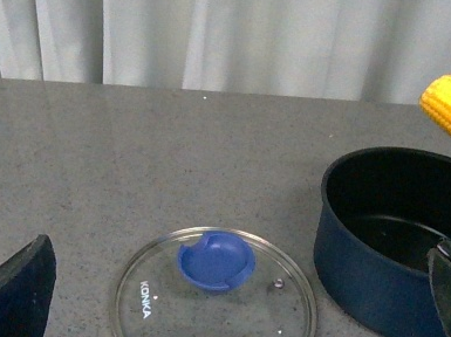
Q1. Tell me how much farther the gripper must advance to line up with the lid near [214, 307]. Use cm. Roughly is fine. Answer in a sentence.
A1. The along-axis distance from the fingertips to the lid near [214, 307] works out to 19 cm.

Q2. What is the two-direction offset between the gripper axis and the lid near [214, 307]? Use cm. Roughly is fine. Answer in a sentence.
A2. The gripper should go 1 cm to the right and 23 cm down.

